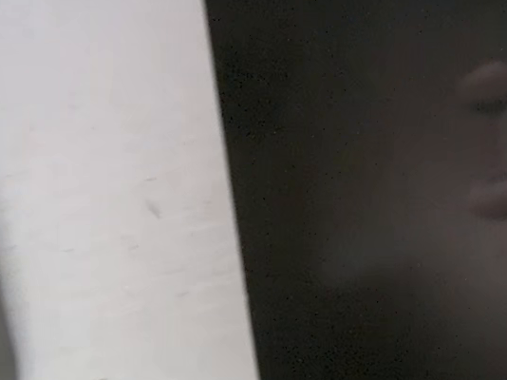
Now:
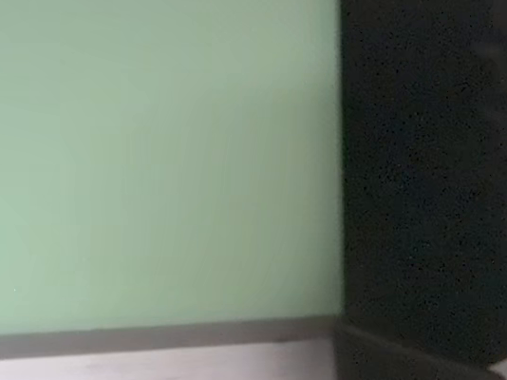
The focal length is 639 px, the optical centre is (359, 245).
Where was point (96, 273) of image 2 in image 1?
out of view
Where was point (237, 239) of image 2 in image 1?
out of view
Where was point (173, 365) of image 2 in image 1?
out of view
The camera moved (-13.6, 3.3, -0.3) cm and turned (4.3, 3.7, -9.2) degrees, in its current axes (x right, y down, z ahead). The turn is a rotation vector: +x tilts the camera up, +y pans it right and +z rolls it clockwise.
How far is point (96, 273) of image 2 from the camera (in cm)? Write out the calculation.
Match in image 1: out of view, so can't triangulate
Depth by eye ≈ 14.0 cm
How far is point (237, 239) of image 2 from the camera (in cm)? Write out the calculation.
Match in image 1: out of view, so can't triangulate
Depth by eye ≈ 14.0 cm
